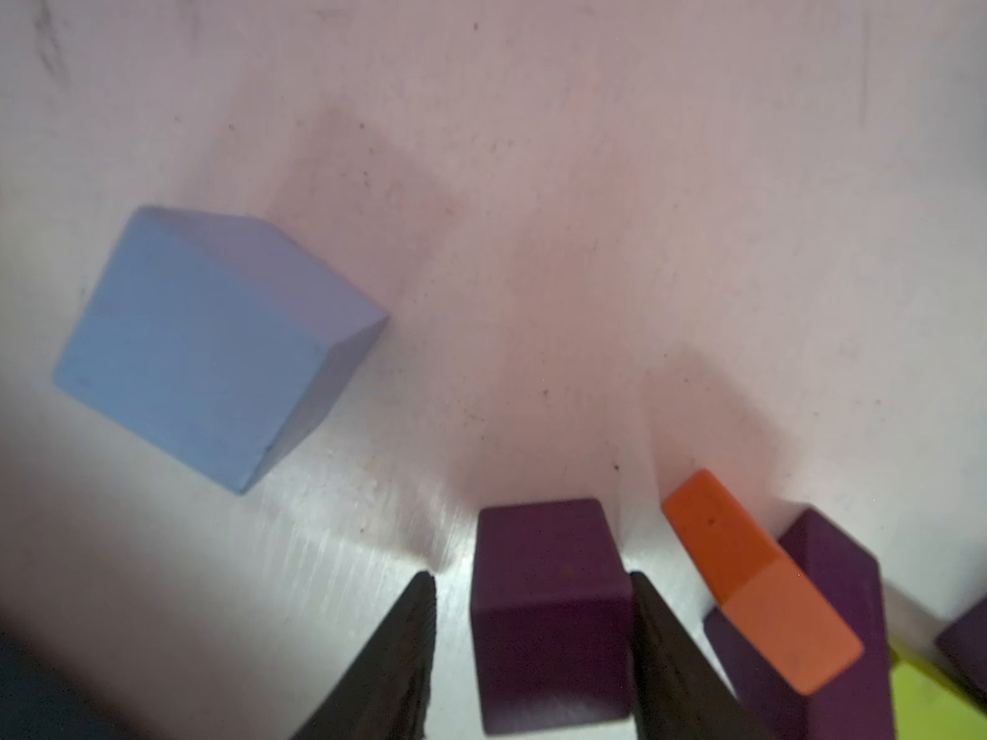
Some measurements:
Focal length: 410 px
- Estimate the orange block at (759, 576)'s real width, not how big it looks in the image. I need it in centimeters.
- Probably around 1.5 centimeters.
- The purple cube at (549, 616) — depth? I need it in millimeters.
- Somewhere near 75 millimeters.
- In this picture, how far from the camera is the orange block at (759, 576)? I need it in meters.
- Maybe 0.074 meters.
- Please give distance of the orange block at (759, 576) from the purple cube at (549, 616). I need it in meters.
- About 0.038 meters.
